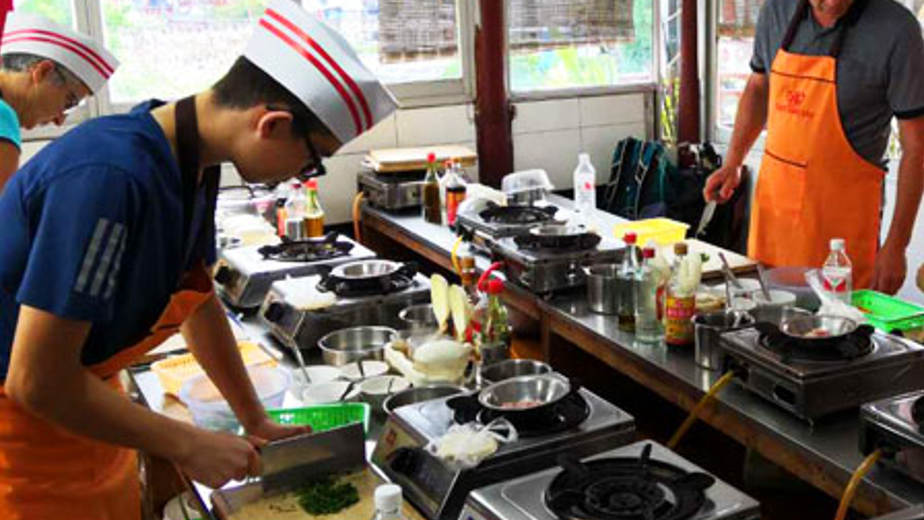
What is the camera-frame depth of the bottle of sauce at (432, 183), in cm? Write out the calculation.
Opposite edges: (433, 152), (432, 223)
Physical span across the line of sight ≈ 29.8 cm
Span in the image = √((433 - 432)² + (223 - 152)²) = 71 px
Focal length ≈ 1060 px
Distance = focal length × physical span / span in the image = 1060 × 29.8 / 71 = 444.9 cm
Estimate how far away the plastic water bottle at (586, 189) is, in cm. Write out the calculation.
Opposite edges: (585, 152), (584, 217)
Physical span across the line of sight ≈ 30.5 cm
Span in the image = √((585 - 584)² + (217 - 152)²) = 65 px
Distance = focal length × physical span / span in the image = 1060 × 30.5 / 65 = 497.4 cm
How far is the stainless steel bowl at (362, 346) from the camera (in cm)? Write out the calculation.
Opposite edges: (318, 347), (397, 337)
Physical span across the line of sight ≈ 20.0 cm
Span in the image = √((397 - 318)² + (347 - 337)²) = 80 px
Distance = focal length × physical span / span in the image = 1060 × 20.0 / 80 = 265.0 cm
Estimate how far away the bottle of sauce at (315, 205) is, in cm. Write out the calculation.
Opposite edges: (311, 179), (316, 238)
Physical span across the line of sight ≈ 21.3 cm
Span in the image = √((316 - 311)² + (238 - 179)²) = 59 px
Distance = focal length × physical span / span in the image = 1060 × 21.3 / 59 = 382.7 cm
